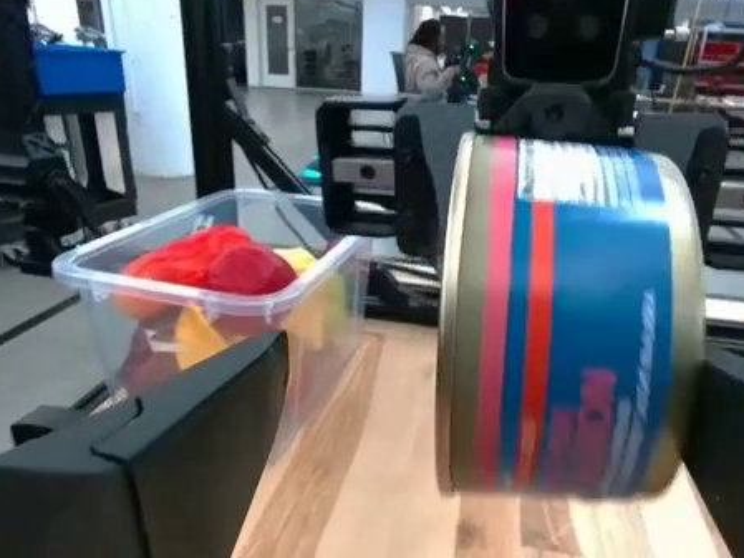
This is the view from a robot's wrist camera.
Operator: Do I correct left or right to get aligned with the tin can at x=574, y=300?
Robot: right
